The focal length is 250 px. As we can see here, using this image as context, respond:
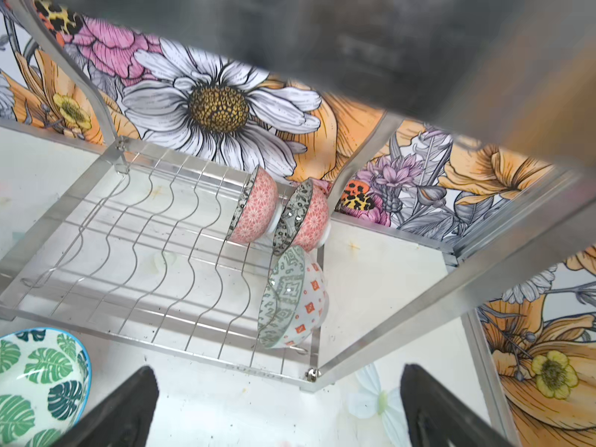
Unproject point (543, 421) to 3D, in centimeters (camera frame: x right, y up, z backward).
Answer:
(36.5, -27.7, -38.8)

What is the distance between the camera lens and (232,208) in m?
0.464

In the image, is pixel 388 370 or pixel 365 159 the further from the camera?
pixel 388 370

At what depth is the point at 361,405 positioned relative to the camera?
1.075 ft

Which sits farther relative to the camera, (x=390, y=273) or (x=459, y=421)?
(x=390, y=273)

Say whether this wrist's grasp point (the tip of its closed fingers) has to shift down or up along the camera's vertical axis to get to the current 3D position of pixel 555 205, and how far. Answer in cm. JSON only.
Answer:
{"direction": "up", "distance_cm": 6.1}

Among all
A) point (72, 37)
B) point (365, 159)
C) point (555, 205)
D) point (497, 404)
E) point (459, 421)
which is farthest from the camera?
point (497, 404)

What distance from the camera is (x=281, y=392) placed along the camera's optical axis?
0.309 metres

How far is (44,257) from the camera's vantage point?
1.053ft

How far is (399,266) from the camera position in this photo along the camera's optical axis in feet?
1.617

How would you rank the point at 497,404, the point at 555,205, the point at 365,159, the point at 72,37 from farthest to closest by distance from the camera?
the point at 497,404
the point at 72,37
the point at 365,159
the point at 555,205

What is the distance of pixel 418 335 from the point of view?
161mm

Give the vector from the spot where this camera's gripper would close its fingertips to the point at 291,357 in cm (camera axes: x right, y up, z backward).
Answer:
(-0.1, -11.9, -24.8)

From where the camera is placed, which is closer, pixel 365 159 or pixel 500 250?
pixel 500 250

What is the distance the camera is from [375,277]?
461 millimetres

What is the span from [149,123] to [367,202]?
17.60 inches

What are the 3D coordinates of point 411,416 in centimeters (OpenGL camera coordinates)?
(3.8, -6.2, -8.5)

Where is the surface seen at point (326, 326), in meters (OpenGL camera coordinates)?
(0.042, -0.149, -0.379)

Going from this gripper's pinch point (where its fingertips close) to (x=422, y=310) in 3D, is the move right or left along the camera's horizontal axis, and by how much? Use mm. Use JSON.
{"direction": "right", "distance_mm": 78}

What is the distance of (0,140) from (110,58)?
0.865 feet

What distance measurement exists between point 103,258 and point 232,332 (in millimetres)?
216

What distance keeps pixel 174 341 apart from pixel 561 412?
0.550m

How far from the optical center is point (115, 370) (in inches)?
10.68

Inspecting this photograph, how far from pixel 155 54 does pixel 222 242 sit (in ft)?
0.930

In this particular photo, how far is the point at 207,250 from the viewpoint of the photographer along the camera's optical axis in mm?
398

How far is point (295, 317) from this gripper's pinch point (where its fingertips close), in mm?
156

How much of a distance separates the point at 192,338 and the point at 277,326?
11.5 centimetres
